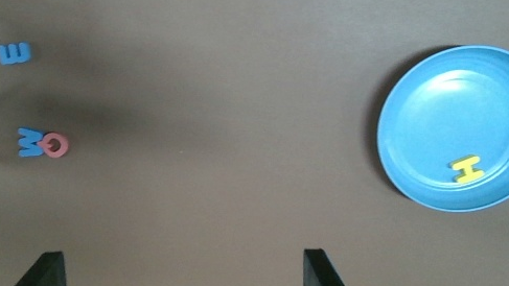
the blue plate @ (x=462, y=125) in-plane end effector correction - Right: 31.1 centimetres, then up: 0.4 centimetres.
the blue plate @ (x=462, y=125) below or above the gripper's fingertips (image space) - Above.
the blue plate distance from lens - 47.7 centimetres.
